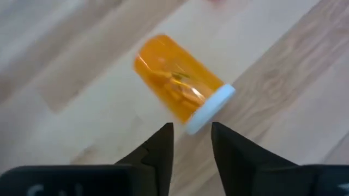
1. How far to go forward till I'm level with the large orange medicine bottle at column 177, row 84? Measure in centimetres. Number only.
1.3
